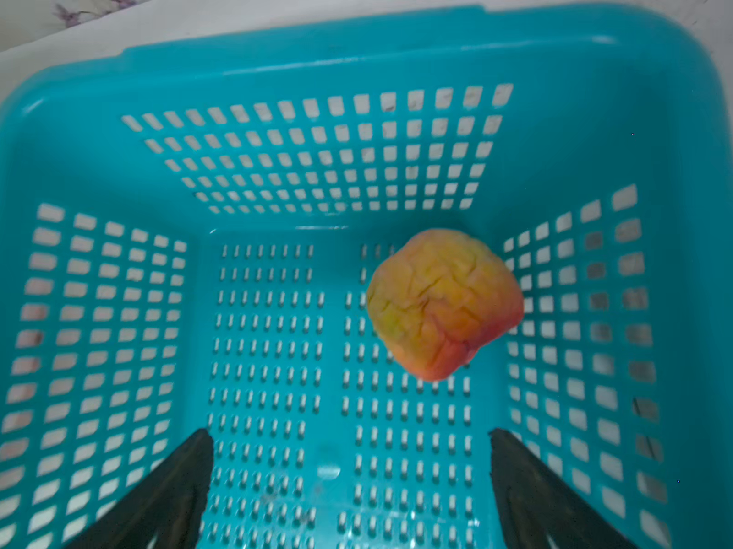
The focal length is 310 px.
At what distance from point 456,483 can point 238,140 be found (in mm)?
207

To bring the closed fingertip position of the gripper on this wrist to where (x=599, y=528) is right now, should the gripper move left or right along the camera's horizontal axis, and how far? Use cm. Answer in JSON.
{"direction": "right", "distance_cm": 5.1}

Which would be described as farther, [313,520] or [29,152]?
[313,520]

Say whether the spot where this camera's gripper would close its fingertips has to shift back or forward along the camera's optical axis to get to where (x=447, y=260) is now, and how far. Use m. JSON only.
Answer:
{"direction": "forward", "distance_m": 0.040}

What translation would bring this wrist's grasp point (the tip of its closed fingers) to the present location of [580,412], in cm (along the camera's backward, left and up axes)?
(-3.3, -9.0, -0.1)

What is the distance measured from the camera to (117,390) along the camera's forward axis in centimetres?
15.8

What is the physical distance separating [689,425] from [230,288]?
8.66 inches

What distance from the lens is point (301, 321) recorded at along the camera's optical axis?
202 mm

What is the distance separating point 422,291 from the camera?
0.136 meters

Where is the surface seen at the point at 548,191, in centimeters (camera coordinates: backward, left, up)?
(-15.0, -8.4, 3.6)

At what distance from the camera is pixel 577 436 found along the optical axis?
13.0 centimetres

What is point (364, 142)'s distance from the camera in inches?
5.69

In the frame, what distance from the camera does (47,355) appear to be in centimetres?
13.0

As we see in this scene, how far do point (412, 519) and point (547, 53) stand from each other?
215 millimetres

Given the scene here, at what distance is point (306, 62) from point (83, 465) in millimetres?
200

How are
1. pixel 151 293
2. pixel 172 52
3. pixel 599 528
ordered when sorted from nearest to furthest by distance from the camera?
1. pixel 599 528
2. pixel 172 52
3. pixel 151 293

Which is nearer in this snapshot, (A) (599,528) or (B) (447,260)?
(A) (599,528)

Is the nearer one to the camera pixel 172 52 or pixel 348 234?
pixel 172 52

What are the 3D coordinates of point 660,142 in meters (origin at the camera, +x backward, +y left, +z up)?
(-0.100, -0.089, 0.038)

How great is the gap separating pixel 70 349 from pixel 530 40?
224 mm

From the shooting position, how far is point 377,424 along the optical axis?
18.8 centimetres

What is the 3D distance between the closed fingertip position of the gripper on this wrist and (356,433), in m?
0.102

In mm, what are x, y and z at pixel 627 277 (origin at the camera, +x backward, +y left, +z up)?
(-109, -87, -1)

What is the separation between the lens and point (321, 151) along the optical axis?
149 millimetres

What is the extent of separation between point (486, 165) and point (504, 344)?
0.092 m

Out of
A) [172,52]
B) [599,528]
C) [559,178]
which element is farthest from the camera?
[559,178]

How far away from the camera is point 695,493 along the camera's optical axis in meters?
0.088
